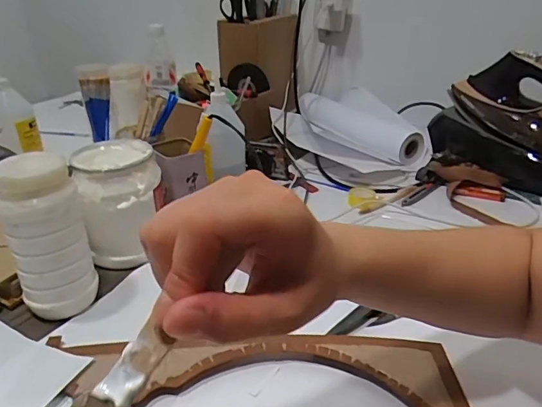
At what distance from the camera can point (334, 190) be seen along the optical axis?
826 mm

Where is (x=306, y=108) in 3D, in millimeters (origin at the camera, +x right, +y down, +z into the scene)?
(98, -262, 1234)

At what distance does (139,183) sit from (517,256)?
0.431 m

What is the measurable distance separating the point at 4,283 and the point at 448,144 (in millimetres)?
865

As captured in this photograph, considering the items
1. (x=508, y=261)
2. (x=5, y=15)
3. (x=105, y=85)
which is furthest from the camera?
(x=5, y=15)

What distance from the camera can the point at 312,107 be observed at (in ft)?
3.988

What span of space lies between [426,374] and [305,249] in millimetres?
295

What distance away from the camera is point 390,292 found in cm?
28.6

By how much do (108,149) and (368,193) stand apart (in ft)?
1.368

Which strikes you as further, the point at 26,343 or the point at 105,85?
the point at 105,85

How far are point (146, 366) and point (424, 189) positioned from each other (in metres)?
0.694

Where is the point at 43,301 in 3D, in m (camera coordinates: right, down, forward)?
(-0.254, 0.108, 0.498)

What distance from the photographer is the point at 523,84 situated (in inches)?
32.02

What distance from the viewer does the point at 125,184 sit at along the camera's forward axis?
1.832 feet

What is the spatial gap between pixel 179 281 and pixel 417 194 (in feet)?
2.191

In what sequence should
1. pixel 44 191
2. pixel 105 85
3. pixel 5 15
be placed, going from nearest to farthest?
pixel 44 191
pixel 105 85
pixel 5 15

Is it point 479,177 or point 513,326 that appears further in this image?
point 479,177

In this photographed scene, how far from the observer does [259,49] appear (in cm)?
103.0

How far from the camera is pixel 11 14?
1.756 meters

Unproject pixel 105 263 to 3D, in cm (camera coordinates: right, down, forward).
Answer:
(-22.2, 8.0, 60.1)

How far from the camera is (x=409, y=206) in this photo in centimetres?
73.3

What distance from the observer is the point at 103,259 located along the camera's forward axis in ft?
1.974

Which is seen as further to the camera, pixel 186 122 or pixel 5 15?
pixel 5 15
